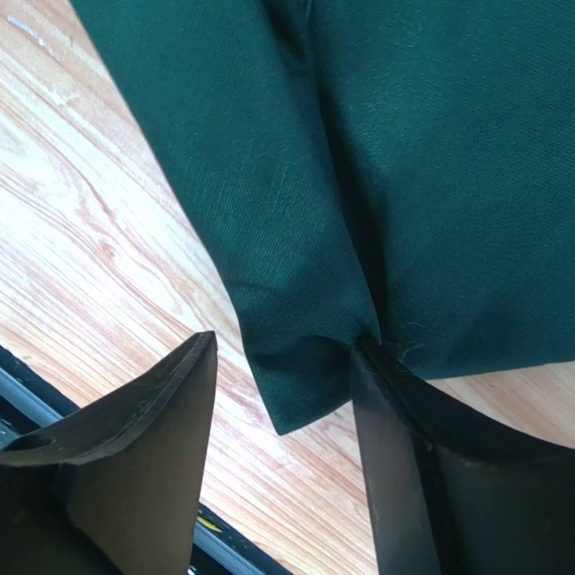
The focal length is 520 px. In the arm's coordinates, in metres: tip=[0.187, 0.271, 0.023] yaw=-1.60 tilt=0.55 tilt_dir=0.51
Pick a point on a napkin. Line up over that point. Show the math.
Napkin: pixel (525, 180)
Where the gripper would land: (284, 345)
Error right in the picture ≈ 0.058 m
Error up in the picture ≈ 0.050 m
Picture right, in the arm's axes = (cos(yaw), sin(yaw)) = (cos(-1.60), sin(-1.60)) = (-0.029, -1.000)
Picture up, in the arm's axes = (-sin(yaw), cos(yaw)) = (1.000, -0.029)
Move = error right × picture right + error up × picture up = 0.058 × (-0.029, -1.000) + 0.050 × (1.000, -0.029) = (0.048, -0.059) m
New position = tip + move = (0.187, 0.271) + (0.048, -0.059) = (0.235, 0.212) m
Distance to move = √(0.048² + (-0.059)²) = 0.076 m
Lined up before the move (within 0.02 m)? 0.076 ≥ 0.02, so no
